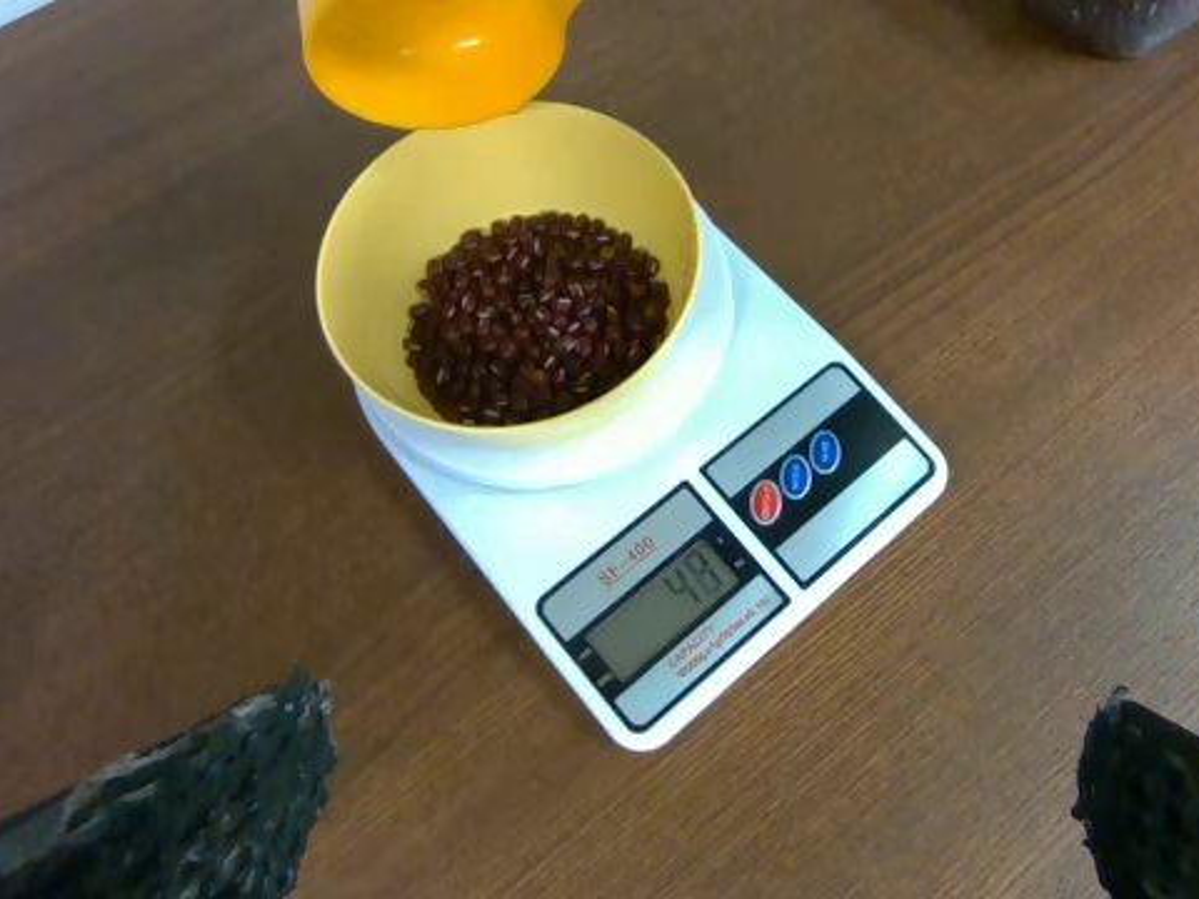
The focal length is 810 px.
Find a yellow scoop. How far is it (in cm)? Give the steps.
Location: (425, 63)
Endpoints: (308, 64), (558, 64)
Size in the image = 558 − 308 = 250 px
Actual size ≈ 6.4 cm
Depth = focal length × actual size / size in the image = 810 × 6.4 / 250 = 20.7 cm
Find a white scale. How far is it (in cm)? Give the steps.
Location: (658, 565)
Endpoints: (492, 585), (818, 325)
Size in the image = √((818 − 492)² + (585 − 325)²) = 417 px
Actual size ≈ 15.2 cm
Depth = focal length × actual size / size in the image = 810 × 15.2 / 417 = 29.5 cm
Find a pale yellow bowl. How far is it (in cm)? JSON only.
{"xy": [553, 158], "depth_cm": 28.7}
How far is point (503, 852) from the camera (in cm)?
26.4
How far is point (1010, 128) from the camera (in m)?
0.37
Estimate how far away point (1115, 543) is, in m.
0.30
